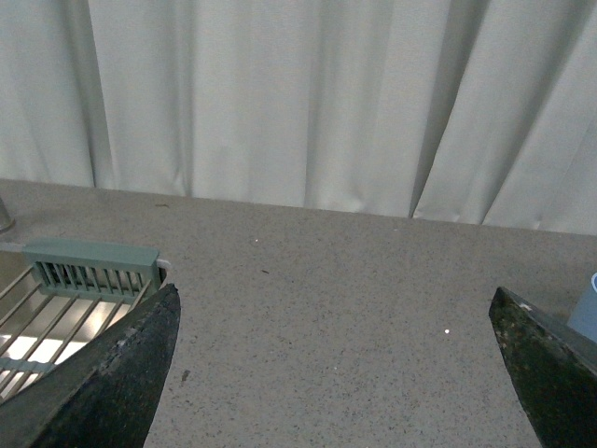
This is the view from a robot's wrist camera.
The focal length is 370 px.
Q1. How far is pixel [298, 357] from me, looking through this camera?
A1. 15.7 inches

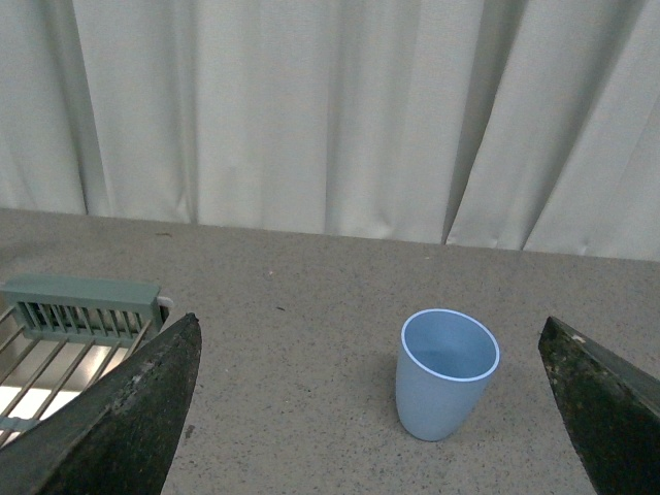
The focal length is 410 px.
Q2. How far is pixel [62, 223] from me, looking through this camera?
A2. 25.0 inches

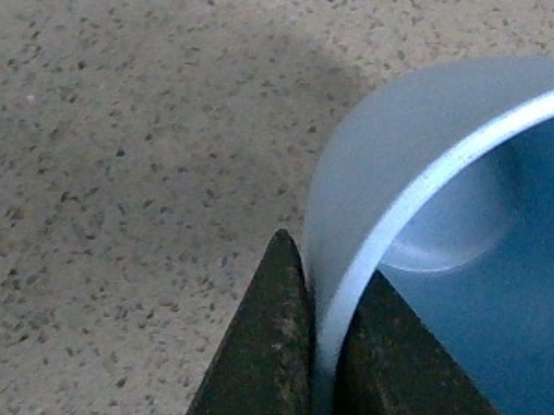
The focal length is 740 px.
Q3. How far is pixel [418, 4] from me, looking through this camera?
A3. 9.9 inches

